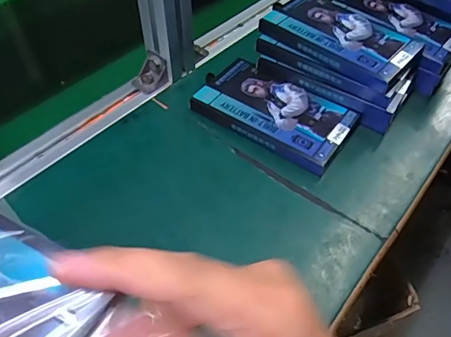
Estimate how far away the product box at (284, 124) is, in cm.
47.8
